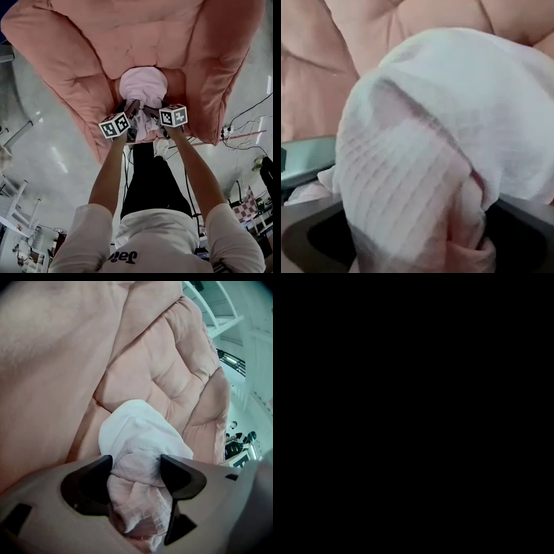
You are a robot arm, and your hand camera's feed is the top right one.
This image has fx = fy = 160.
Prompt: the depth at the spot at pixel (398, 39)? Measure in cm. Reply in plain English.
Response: From the lens, the spot at pixel (398, 39) is about 19.5 cm away.

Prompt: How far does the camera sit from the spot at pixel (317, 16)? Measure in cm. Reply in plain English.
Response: The depth at the spot at pixel (317, 16) is 21.1 cm.

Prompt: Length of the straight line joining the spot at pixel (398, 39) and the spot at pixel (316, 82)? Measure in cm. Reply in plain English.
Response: The distance from the spot at pixel (398, 39) to the spot at pixel (316, 82) is 15.5 cm.

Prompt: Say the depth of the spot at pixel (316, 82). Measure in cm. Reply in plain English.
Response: From the viewpoint of this photo, the spot at pixel (316, 82) is 23.1 cm away.

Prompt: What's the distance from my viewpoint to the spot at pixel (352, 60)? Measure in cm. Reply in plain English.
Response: The depth of the spot at pixel (352, 60) is 25.0 cm.

